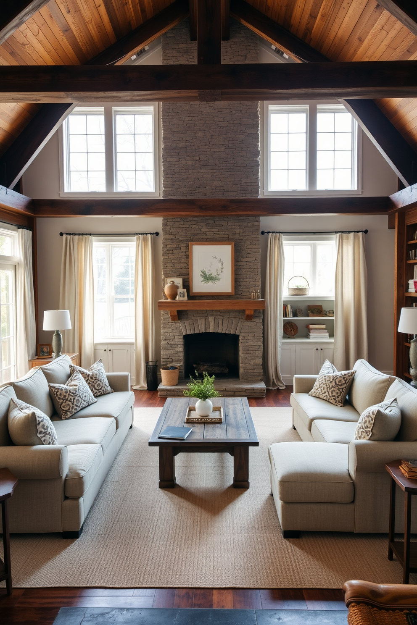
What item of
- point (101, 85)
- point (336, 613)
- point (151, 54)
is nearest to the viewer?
point (336, 613)

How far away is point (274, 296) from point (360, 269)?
4.69 ft

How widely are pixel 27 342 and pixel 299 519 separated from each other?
478 cm

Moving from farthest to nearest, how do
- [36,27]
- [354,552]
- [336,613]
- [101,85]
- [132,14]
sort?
[132,14] → [36,27] → [101,85] → [354,552] → [336,613]

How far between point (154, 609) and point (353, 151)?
6.76 m

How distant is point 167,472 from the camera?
348 centimetres

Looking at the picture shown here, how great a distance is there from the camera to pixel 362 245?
22.0ft

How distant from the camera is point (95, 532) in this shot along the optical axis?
288 cm

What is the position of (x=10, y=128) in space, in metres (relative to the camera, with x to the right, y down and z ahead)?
(-2.42, -2.25, 5.20)

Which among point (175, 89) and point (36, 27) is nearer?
point (175, 89)

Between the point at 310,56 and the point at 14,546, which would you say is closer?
the point at 14,546

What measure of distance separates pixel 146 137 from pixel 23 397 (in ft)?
16.2

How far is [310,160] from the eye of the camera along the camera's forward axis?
6.83m

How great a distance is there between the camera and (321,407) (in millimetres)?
4074

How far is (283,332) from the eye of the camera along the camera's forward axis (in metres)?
7.16

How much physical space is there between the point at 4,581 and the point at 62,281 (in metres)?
4.94

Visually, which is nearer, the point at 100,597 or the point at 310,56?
the point at 100,597

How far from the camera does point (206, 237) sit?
6.51m

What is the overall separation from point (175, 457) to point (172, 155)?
14.5ft

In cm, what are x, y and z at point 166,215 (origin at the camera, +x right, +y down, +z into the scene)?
(-60, -139, 609)

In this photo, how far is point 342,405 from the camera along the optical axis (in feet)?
13.6

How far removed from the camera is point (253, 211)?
6.07 meters

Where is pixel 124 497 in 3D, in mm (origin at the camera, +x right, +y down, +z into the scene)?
(-662, 1458, 3330)
